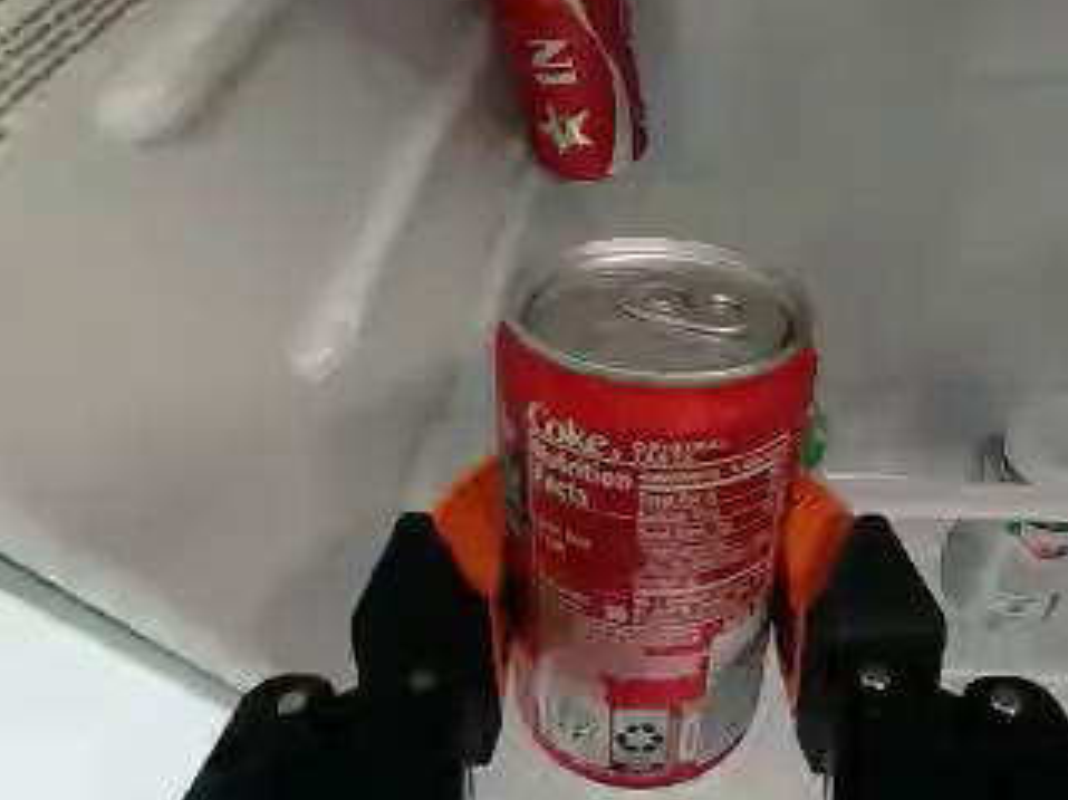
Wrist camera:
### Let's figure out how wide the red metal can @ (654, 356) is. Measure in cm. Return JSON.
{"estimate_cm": 5.2}

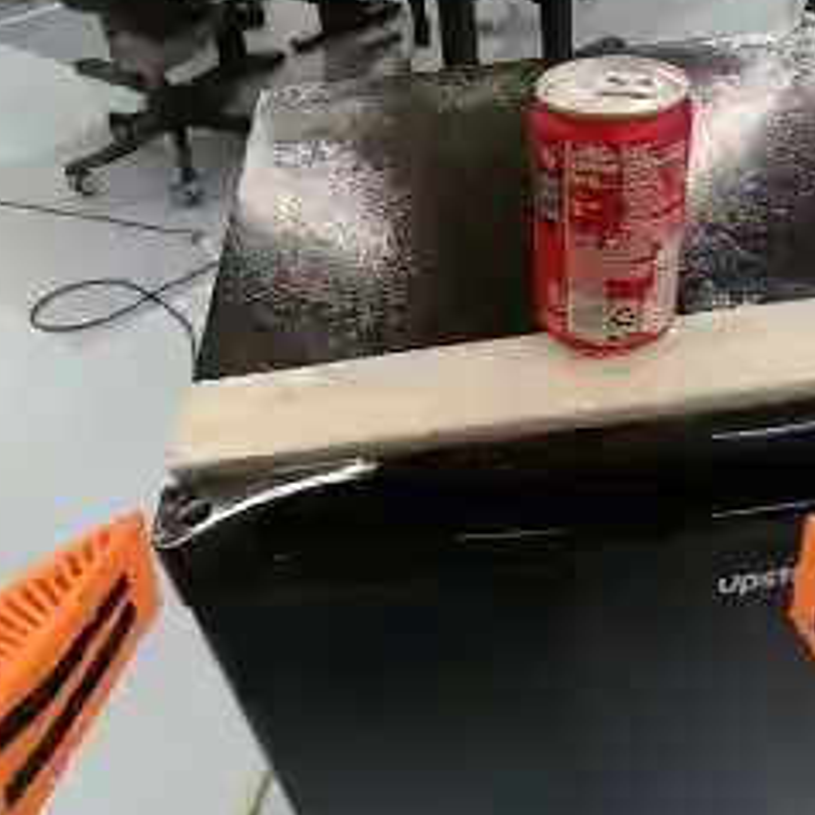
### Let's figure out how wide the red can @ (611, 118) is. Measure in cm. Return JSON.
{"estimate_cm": 5.3}

